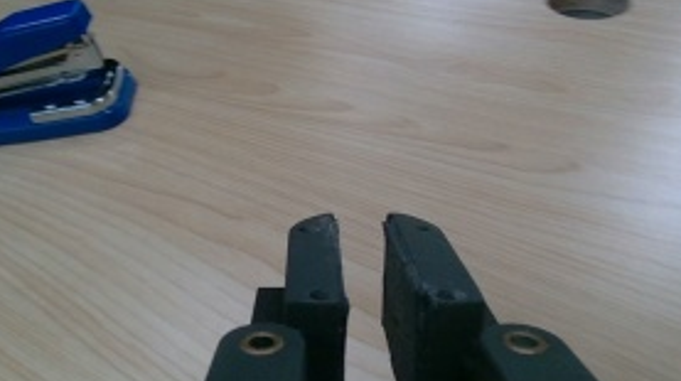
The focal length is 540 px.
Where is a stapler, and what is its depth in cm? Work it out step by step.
Pixel: (25, 87)
Endpoints: (4, 21), (22, 140)
Span in the image = sqrt((22 - 4)**2 + (140 - 21)**2) = 120 px
Actual span ~ 6.3 cm
Depth = focal length * actual span / span in the image = 540 * 6.3 / 120 = 28.4 cm
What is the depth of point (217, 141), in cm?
28.3
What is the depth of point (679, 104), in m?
0.257
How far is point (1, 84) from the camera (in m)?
0.298
